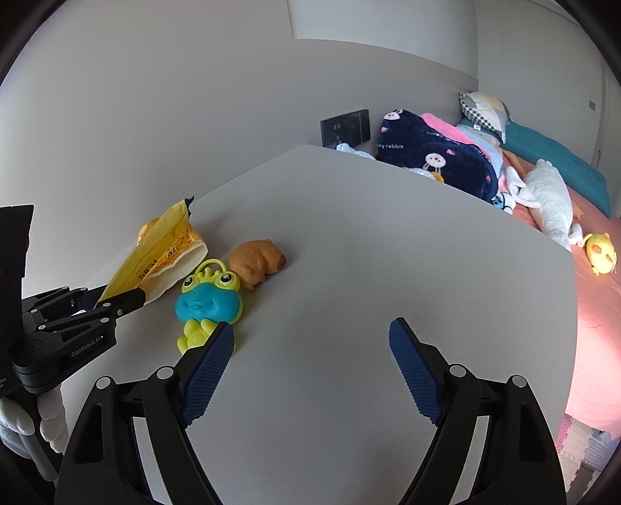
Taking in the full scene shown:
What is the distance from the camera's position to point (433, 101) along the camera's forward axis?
776 mm

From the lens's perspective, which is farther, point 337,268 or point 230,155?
point 230,155

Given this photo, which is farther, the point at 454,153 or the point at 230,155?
the point at 454,153

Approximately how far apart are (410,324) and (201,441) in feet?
0.55

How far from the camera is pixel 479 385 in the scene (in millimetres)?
58

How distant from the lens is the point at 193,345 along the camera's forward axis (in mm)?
147

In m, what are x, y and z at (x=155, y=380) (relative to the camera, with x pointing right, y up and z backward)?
(-0.053, -0.041, -0.062)

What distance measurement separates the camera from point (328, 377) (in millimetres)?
140

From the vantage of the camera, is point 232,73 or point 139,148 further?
point 232,73

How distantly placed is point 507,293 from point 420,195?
160 mm

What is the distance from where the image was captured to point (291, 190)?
11.91 inches

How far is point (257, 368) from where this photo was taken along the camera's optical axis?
14.8 cm

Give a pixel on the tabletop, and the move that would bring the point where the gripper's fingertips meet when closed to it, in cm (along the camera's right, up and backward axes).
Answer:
(388,253), offset (6.9, 4.4, -7.9)

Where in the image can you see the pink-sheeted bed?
[598,311]

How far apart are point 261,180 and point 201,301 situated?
0.759 feet

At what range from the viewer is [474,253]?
0.19 meters

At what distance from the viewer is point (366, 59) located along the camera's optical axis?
16.02 inches

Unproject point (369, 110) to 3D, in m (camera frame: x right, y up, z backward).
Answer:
(0.150, 0.385, -0.508)

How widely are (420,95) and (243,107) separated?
2.452 feet
